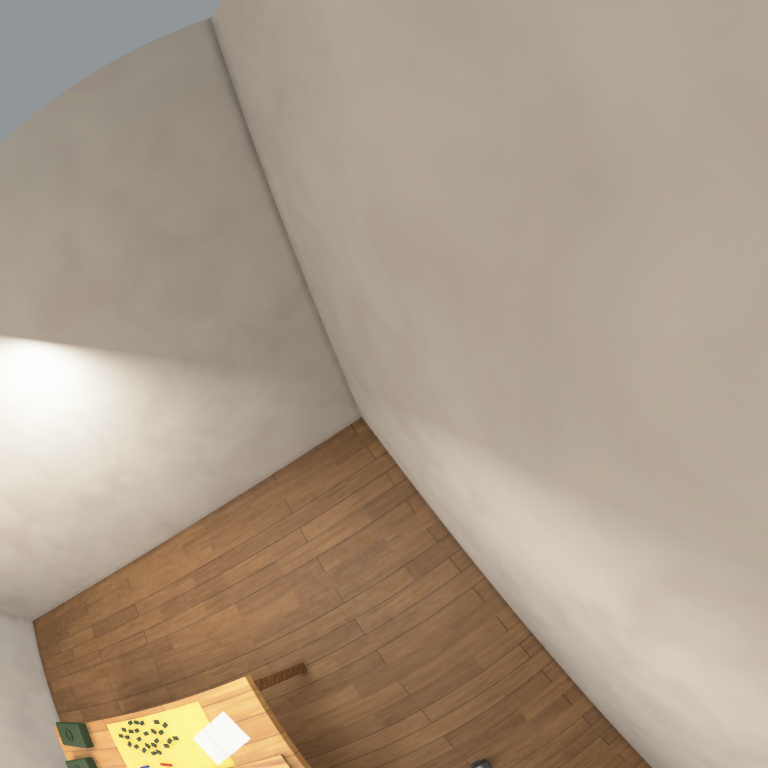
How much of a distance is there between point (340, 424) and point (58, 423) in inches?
72.33

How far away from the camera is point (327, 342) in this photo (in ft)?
6.163

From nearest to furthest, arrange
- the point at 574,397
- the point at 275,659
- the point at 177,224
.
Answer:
the point at 574,397, the point at 177,224, the point at 275,659

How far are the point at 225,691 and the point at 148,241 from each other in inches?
74.69

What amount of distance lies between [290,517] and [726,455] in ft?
7.815

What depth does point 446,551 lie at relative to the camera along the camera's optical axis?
1.944 meters

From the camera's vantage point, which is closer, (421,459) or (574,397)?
(574,397)

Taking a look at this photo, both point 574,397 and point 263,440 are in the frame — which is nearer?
point 574,397

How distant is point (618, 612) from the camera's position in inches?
20.62

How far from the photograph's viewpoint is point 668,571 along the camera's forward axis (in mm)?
336

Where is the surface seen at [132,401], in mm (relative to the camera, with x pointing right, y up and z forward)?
(-1197, -83, 1354)

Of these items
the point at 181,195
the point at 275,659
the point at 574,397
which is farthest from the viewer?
the point at 275,659

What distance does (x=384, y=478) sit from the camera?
2.284 metres

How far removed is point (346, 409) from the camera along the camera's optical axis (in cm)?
240.7

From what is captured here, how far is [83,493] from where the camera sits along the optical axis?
4.724 ft

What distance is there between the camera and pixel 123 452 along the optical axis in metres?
1.484

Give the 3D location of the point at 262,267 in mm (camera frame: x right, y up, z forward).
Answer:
(-515, 494, 1357)

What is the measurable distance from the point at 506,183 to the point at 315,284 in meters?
1.186

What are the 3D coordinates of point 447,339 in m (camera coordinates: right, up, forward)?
(0.117, 0.082, 0.629)

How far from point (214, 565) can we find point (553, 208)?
268.9 centimetres

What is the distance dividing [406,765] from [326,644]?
0.981 meters

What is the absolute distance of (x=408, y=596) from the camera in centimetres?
181.8

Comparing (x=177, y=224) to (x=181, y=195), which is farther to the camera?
(x=177, y=224)
